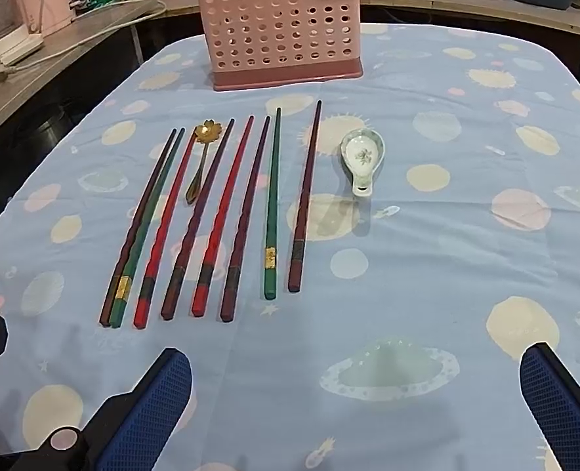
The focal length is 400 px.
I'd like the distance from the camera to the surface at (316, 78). 46.4 cm
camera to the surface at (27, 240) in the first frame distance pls 33.6 cm
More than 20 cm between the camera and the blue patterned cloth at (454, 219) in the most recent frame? yes
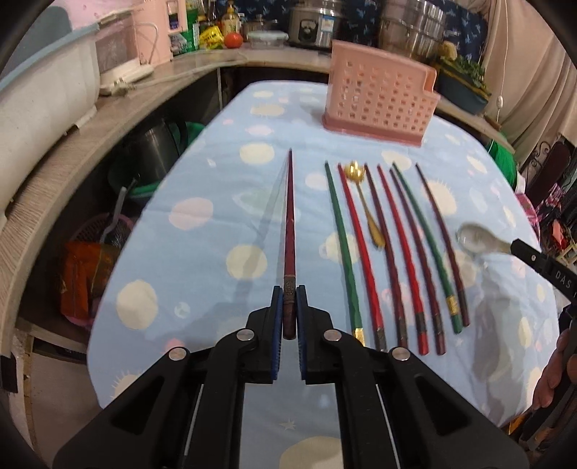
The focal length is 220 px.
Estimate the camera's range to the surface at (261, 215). 21.8 cm
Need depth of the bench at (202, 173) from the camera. 24.9 cm
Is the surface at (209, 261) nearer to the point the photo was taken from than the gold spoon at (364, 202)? yes
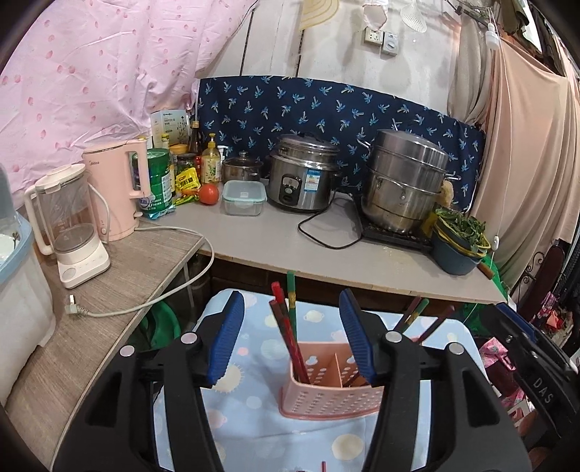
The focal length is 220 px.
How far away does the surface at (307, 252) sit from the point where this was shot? 60.9 cm
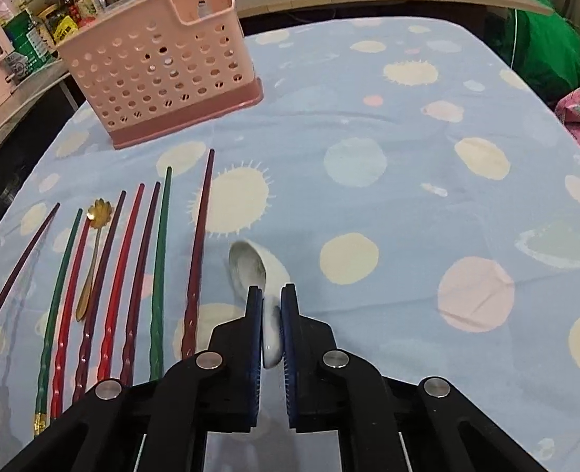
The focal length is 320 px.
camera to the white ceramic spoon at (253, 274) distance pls 15.5 cm
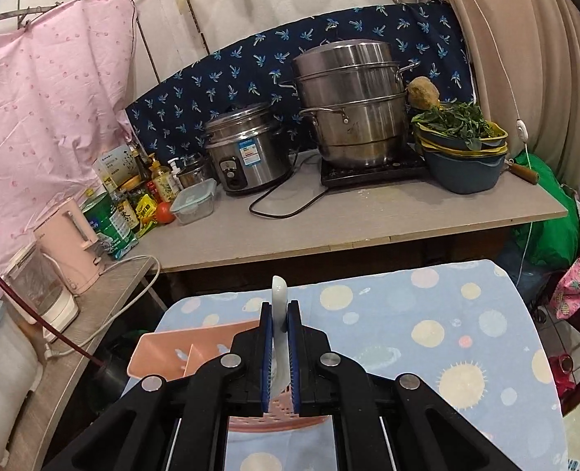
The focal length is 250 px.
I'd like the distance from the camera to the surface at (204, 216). 76.0 cm
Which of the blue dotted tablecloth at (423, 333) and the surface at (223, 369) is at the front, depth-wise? the surface at (223, 369)
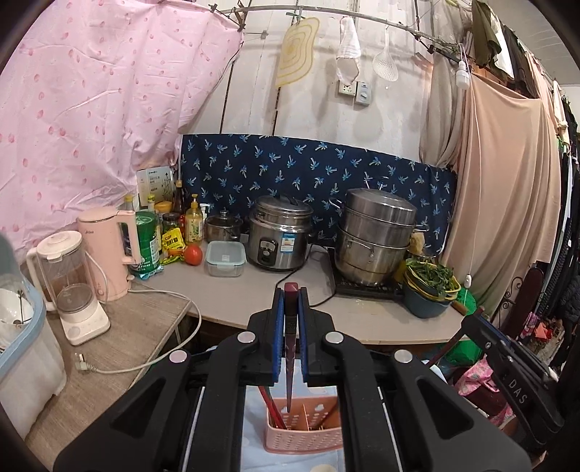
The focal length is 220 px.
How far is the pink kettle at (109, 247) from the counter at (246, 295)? 45.7 cm
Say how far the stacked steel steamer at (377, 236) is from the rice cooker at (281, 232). 33.8 cm
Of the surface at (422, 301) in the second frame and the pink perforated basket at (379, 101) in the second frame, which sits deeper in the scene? the pink perforated basket at (379, 101) in the second frame
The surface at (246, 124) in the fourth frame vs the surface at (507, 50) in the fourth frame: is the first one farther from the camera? no
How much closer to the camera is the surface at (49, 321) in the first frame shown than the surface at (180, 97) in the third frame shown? 52.6 cm
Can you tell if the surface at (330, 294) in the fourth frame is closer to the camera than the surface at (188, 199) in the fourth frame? yes
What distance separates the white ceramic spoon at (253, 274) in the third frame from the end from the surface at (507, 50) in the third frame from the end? 88.2 cm
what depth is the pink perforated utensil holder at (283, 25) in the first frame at 41.9 cm
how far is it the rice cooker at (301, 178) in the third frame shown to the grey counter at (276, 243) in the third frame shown 25.2 cm
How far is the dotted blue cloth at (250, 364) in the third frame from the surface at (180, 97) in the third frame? 106.9 cm
